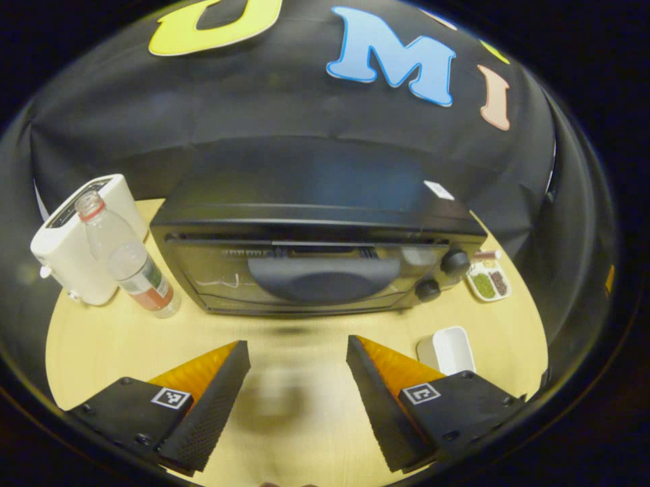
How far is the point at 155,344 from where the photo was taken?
0.184m

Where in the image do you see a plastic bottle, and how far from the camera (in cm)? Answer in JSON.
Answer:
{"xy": [128, 264], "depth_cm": 15.6}

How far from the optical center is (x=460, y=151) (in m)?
0.529

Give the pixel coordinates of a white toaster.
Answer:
[78,253]

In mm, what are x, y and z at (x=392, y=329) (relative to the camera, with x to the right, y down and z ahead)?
(99, 134, 274)

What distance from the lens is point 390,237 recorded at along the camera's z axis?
149 millimetres

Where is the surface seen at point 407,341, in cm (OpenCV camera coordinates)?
(12.2, 15.4, 26.3)

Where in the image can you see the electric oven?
(318, 264)

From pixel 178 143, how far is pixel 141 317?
448 mm

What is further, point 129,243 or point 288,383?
point 288,383

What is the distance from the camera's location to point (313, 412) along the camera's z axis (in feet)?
0.567

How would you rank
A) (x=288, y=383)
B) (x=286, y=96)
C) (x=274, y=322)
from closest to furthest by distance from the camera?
1. (x=288, y=383)
2. (x=274, y=322)
3. (x=286, y=96)

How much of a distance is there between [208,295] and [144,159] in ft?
1.645

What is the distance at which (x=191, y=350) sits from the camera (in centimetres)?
19.7

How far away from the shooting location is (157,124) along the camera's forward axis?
31.9 cm

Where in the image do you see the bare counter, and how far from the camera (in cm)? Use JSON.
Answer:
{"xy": [128, 338], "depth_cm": 17.3}

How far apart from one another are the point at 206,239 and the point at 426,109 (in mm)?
605

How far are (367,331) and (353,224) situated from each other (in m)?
0.200

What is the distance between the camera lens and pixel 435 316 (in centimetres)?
30.1

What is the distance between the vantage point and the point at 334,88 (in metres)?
0.368

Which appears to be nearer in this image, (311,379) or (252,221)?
(252,221)
